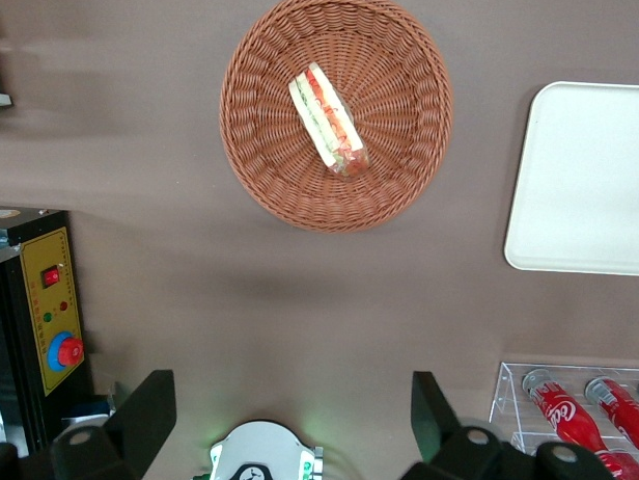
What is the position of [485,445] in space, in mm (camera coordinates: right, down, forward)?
(42, 52, 99)

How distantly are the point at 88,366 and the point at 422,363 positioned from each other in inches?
22.44

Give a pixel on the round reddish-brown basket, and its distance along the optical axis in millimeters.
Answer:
[261, 170], 558 millimeters

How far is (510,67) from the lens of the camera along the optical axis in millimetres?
534

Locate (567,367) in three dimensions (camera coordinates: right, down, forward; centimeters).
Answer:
(41.5, 21.2, 65.6)

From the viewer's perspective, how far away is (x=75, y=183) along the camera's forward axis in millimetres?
602

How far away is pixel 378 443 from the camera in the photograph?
0.714 meters

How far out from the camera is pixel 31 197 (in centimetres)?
61.0

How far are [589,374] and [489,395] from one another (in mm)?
168

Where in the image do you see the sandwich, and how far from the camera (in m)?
[328,117], 0.467 m

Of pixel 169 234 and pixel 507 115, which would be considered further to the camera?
pixel 169 234

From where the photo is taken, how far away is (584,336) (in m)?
0.640

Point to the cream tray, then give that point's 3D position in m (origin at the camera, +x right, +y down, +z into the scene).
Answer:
(592,181), at (0.393, -0.084, 0.569)

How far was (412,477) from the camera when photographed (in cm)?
8.2

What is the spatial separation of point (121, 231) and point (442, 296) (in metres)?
0.508

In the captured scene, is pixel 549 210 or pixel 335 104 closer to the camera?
pixel 335 104

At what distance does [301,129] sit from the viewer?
1.801 feet

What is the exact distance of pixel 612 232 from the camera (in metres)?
0.590

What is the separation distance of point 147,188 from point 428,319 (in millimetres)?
478

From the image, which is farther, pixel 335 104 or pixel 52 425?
pixel 52 425
